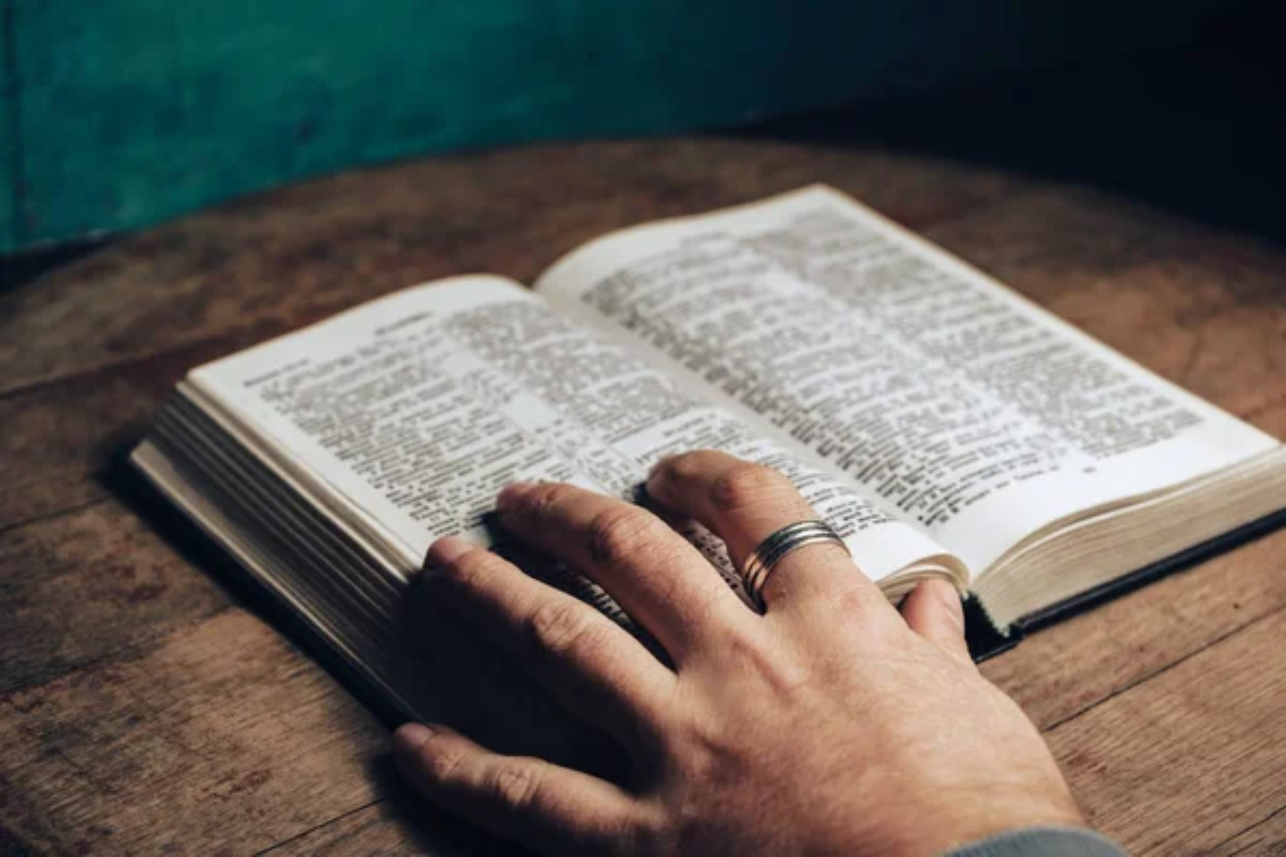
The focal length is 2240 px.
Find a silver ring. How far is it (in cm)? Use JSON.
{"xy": [781, 553], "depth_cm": 47.4}
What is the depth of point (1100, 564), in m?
0.531
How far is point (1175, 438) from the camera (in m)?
0.563
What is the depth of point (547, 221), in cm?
70.3
